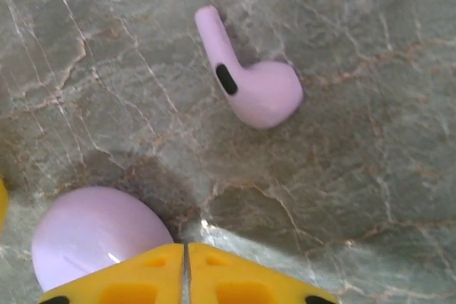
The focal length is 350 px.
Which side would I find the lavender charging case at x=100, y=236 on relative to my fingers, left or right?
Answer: left
